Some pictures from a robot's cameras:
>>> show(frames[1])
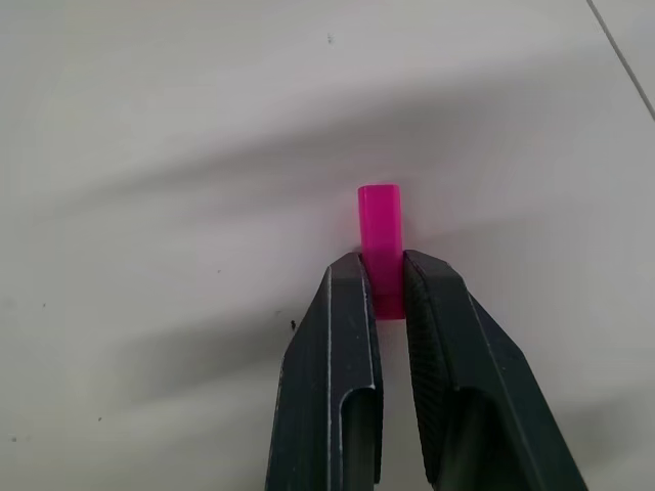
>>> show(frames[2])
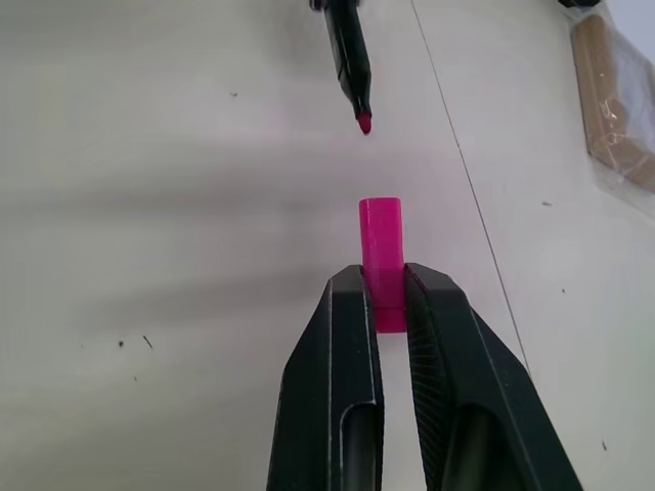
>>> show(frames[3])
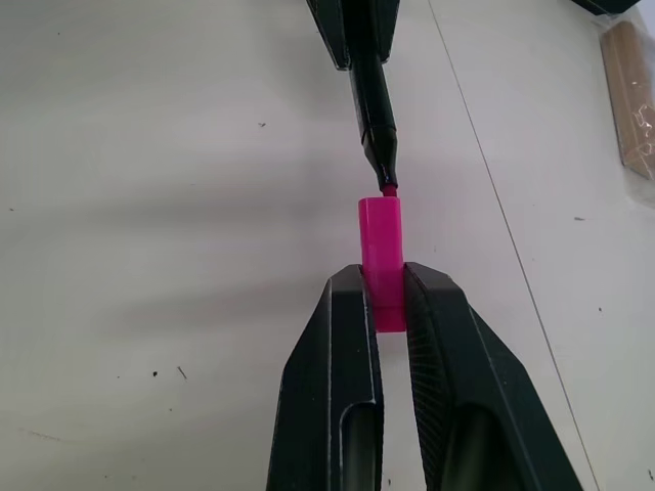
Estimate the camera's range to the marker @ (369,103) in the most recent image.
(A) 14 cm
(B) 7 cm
(A)
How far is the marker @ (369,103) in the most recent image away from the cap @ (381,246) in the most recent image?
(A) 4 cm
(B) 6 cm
(B)
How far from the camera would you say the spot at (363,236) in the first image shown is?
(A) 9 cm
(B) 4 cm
(A)
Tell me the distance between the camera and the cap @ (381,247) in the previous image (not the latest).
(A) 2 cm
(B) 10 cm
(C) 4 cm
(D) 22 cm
(B)
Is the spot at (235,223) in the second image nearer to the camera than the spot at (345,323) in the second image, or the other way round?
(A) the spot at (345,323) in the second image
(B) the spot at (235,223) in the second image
(A)
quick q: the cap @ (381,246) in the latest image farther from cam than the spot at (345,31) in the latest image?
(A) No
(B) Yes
(A)
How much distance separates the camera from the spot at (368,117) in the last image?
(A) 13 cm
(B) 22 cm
(A)
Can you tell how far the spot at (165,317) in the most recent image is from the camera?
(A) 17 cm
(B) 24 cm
(A)
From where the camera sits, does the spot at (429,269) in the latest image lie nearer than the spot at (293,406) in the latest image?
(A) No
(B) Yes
(A)
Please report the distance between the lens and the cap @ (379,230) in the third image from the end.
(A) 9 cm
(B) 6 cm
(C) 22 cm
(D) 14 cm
(A)
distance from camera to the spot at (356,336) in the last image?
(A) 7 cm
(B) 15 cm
(A)
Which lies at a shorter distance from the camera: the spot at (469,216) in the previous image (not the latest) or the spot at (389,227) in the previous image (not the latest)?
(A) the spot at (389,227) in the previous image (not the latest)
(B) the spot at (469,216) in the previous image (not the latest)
(A)
